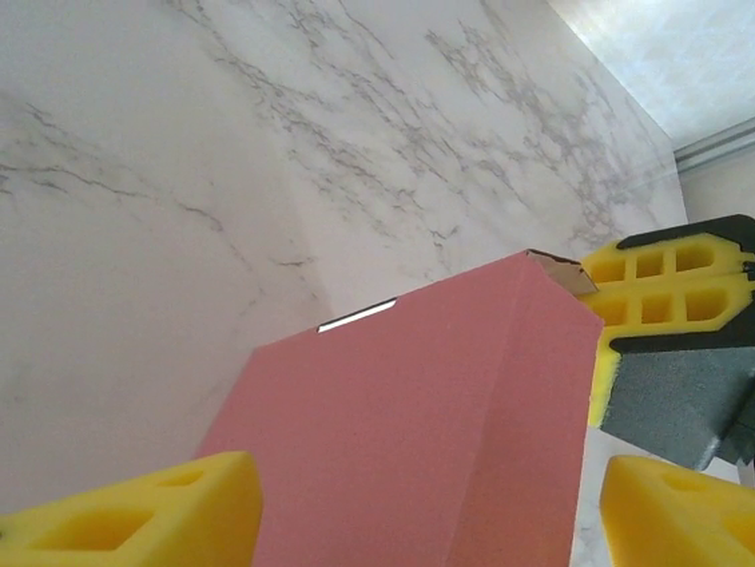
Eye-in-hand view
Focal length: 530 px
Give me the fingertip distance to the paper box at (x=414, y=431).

0.018m from the fingertips.

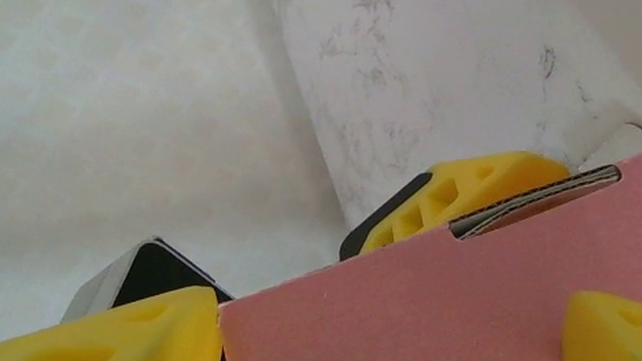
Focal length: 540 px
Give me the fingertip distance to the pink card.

0.008m from the fingertips.

